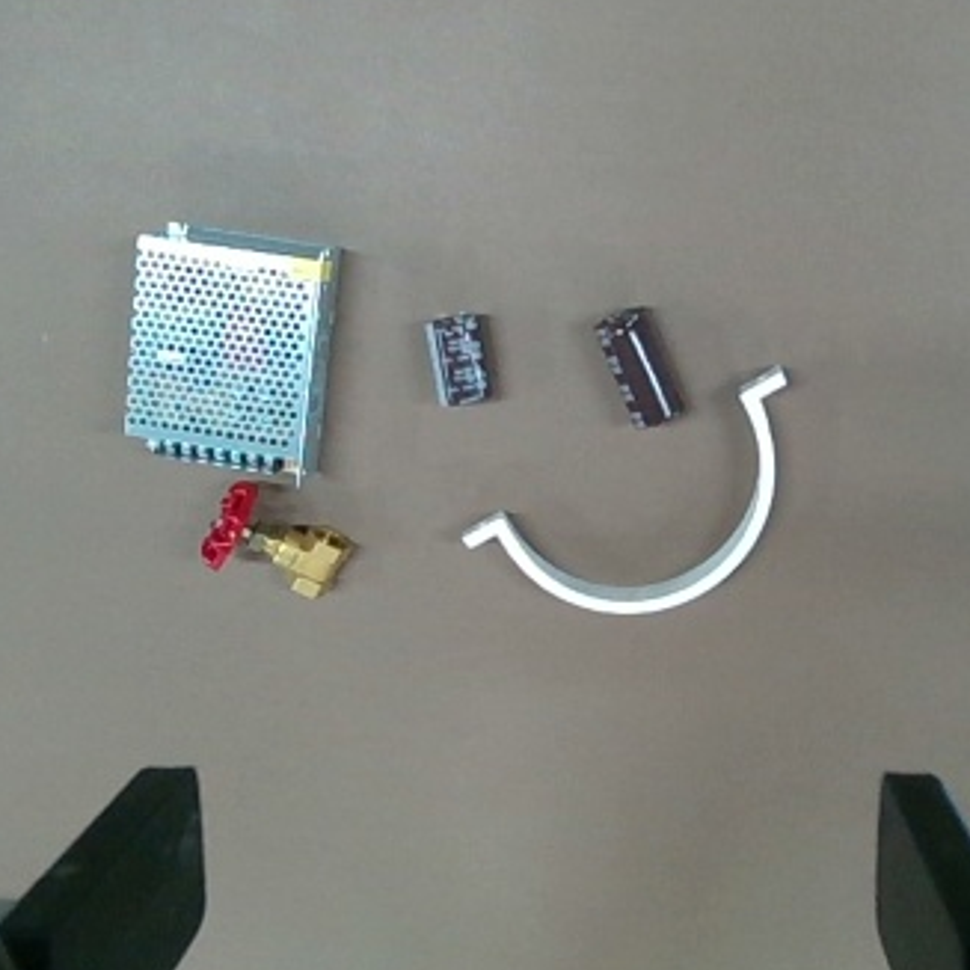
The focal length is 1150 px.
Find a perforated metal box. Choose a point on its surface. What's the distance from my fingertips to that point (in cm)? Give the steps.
Where the fingertips would meet: at (539, 835), depth ≈ 16.4 cm
Perforated metal box: at (229, 342), depth ≈ 61.4 cm
Forward = object depth - fingertip depth = 61.4 - 16.4 = 45.0 cm
Right of the fingertips ≈ -19.4 cm
Down from the fingertips ≈ -9.3 cm
Straight-line distance = √(forward² + right² + down²) = √(45.0² + (-19.4)² + (-9.3)²) = 49.9 cm
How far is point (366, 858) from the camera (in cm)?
69.8
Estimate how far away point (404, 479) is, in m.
0.66
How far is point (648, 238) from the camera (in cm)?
63.0
